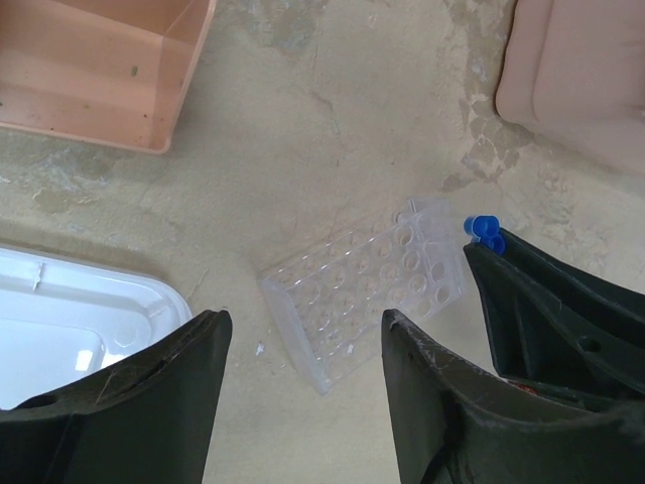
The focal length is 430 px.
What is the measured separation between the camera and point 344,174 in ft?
0.947

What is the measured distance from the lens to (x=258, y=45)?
0.246m

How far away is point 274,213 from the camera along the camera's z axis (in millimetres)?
269

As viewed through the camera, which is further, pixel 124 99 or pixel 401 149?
pixel 401 149

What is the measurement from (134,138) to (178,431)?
0.547ft

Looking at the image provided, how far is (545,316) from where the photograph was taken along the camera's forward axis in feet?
0.705

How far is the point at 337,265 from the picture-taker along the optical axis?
0.968ft

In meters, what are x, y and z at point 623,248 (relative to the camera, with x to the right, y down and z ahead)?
(0.350, 0.008, 0.496)

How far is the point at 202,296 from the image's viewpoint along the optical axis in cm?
25.4

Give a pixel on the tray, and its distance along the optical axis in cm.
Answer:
(366, 292), 31.1 cm

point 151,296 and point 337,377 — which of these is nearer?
point 151,296

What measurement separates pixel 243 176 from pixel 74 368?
0.445 ft

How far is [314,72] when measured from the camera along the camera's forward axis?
0.266 metres

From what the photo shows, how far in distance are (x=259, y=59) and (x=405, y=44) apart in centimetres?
10.9

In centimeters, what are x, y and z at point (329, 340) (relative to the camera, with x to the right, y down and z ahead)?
(0.5, 6.8, 29.9)

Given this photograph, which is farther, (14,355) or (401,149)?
(401,149)

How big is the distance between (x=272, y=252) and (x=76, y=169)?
0.380 ft

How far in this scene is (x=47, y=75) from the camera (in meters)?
0.198
